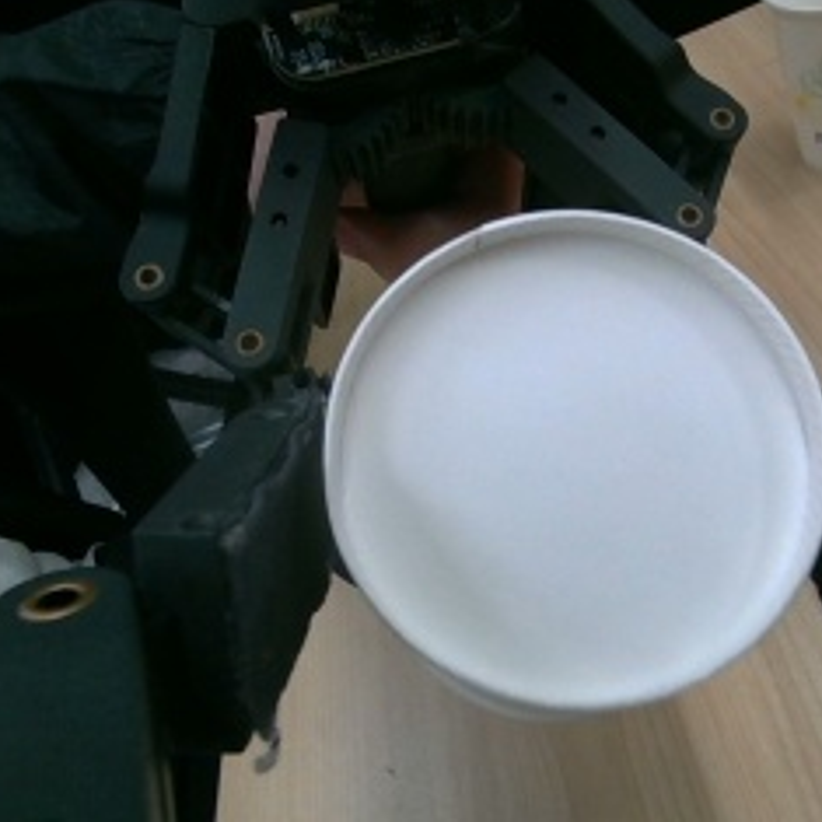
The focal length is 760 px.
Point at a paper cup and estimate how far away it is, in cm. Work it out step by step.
Location: (578, 456)
Edges: (352, 573), (799, 349)
Apparent size = sqrt((799 - 352)^2 + (573 - 349)^2) = 500 px
Actual size: about 5.4 cm
Depth = focal length * actual size / apparent size = 760 * 5.4 / 500 = 8.2 cm
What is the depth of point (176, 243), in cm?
14.0
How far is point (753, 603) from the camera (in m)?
0.08
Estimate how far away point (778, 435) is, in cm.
8.3
